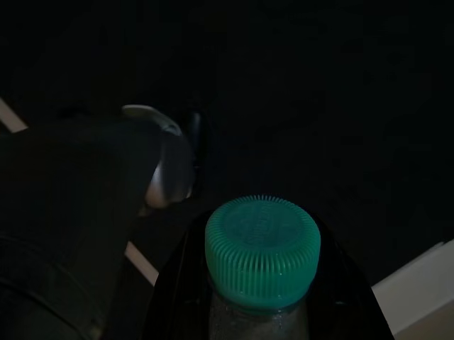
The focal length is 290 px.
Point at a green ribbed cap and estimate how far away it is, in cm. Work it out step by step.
Pixel: (262, 240)
Endpoints: (206, 252), (318, 252)
Span in the image = 318 - 206 = 112 px
Real span ≈ 2.6 cm
Depth = focal length × real span / span in the image = 290 × 2.6 / 112 = 6.7 cm
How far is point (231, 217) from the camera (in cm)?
7.3
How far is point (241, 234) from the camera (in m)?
0.067
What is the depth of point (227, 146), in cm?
58.5
